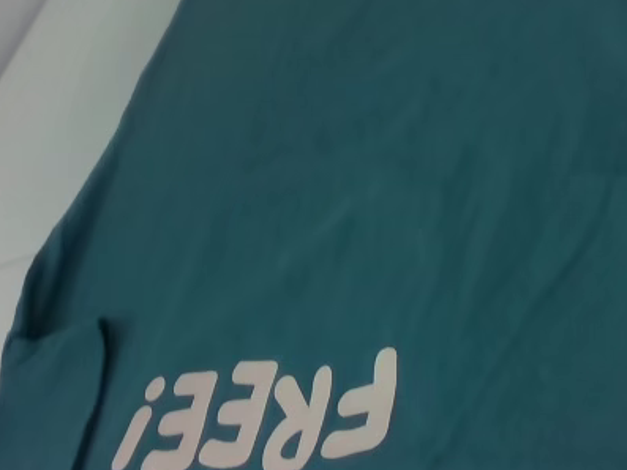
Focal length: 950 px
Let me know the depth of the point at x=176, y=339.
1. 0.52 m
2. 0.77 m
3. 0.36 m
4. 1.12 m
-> 1
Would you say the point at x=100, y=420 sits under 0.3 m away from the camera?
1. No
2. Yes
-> 1
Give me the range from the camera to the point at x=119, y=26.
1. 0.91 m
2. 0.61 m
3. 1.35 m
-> 1
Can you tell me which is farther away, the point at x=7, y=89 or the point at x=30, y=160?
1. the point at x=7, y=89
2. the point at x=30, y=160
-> 1
